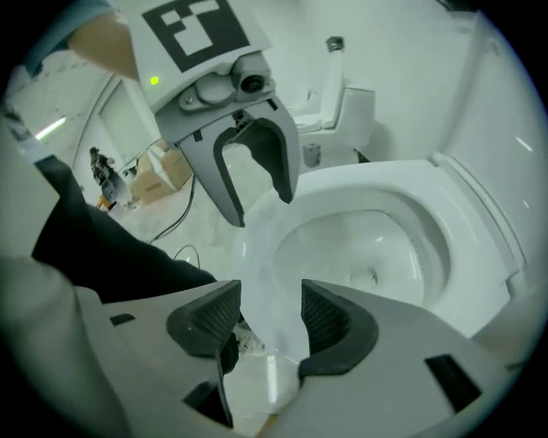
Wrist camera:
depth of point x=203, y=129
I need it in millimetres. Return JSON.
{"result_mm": 83}
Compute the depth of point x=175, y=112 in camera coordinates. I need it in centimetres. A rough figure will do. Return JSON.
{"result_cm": 7}
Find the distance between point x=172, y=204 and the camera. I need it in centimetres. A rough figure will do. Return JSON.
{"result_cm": 121}
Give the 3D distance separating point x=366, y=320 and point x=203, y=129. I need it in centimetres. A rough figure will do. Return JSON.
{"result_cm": 15}
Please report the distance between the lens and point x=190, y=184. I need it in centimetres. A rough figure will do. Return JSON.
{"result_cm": 138}
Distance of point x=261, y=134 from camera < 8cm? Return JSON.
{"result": false}
